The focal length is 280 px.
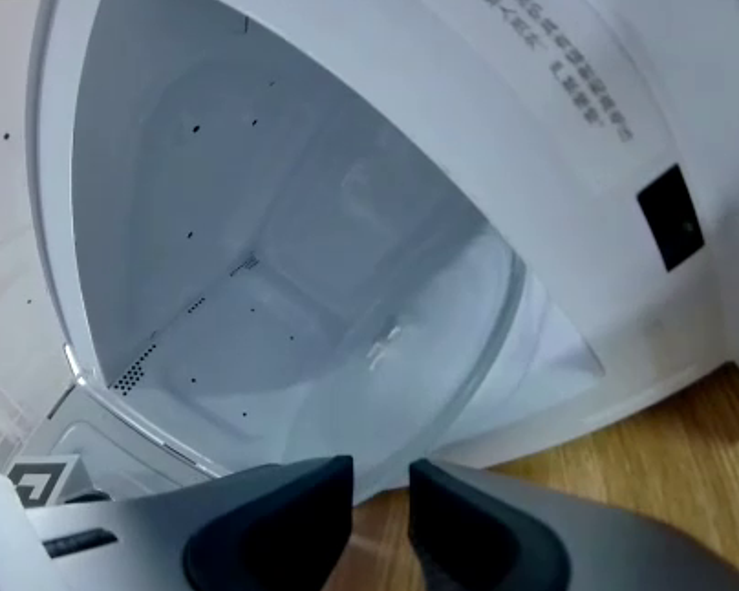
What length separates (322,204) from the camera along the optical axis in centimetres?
31.4

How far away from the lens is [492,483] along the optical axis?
6.3cm

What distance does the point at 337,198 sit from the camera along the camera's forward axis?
30.8cm

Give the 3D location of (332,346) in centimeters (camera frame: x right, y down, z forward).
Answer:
(-5.1, 6.8, 36.5)

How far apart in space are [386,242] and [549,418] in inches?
10.88

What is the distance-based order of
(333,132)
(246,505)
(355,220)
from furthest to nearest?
1. (355,220)
2. (333,132)
3. (246,505)

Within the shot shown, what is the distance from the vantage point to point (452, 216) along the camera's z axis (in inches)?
11.40

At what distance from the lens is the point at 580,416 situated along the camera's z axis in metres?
0.072

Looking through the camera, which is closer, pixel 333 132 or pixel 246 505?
pixel 246 505

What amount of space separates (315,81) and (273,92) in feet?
0.136

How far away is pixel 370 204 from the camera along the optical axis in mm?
306

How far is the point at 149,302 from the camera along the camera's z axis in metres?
0.208

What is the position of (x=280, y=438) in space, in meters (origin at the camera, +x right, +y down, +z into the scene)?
(-0.094, 0.147, 0.259)

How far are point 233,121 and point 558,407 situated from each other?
243mm

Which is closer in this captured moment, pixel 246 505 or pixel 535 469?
pixel 246 505

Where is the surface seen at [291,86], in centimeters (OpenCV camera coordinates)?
(-5.9, -15.9, 18.3)

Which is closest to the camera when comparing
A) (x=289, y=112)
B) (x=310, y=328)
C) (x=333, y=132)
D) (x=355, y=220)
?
(x=289, y=112)

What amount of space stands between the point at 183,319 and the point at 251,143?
189 millimetres

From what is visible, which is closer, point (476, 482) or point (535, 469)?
point (476, 482)

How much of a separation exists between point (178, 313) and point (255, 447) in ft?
0.524

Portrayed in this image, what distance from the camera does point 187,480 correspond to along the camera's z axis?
0.183 meters

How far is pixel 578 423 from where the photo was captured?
74mm

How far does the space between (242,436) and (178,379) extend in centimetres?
8.4
